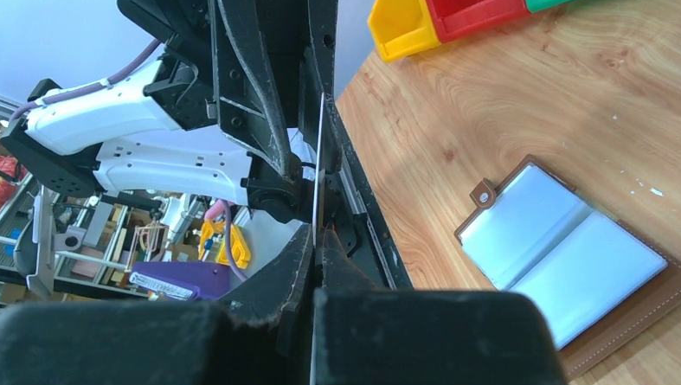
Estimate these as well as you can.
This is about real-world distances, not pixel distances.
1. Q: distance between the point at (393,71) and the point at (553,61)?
~27 cm.
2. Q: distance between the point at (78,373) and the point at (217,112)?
~23 cm.
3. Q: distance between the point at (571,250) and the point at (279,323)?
~28 cm.
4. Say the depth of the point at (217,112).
~24 cm.
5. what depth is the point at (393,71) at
~59 cm.
